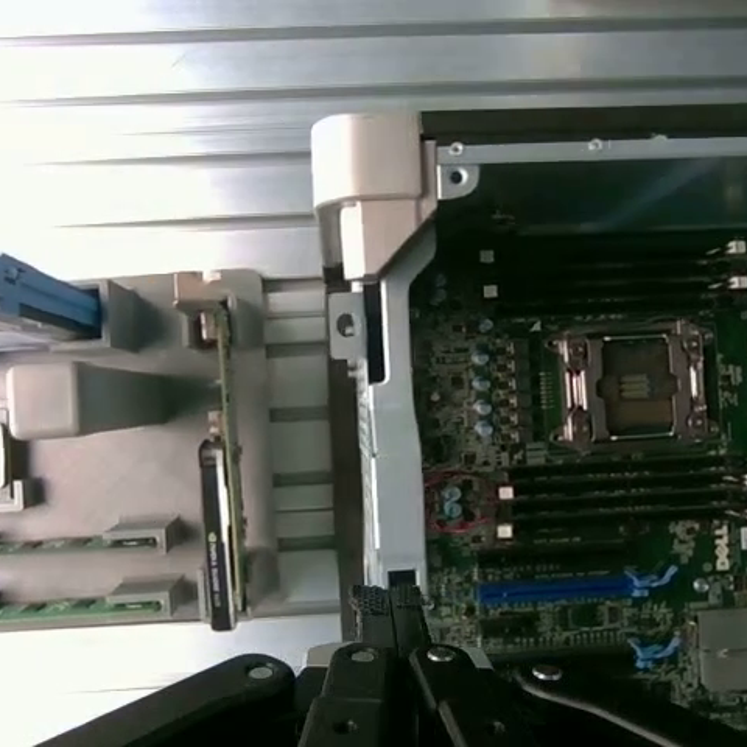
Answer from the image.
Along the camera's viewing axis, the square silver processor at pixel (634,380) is 0.36 metres out.
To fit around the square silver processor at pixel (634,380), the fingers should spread 0.08 metres.
